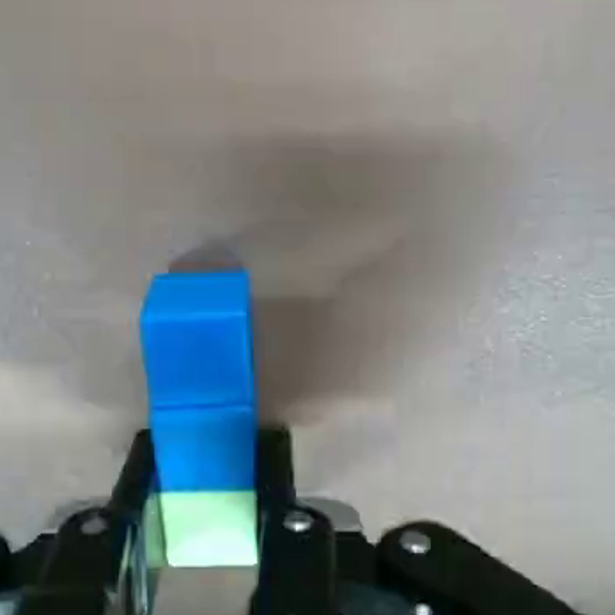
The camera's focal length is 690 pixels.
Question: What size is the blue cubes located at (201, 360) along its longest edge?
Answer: 5.7 cm

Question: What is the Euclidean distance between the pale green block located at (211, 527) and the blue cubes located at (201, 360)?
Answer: 3.5 cm

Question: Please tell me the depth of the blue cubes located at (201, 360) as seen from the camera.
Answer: 12.2 cm

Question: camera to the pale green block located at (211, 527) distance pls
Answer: 13.2 cm

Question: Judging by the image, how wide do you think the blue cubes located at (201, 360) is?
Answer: 2.0 cm

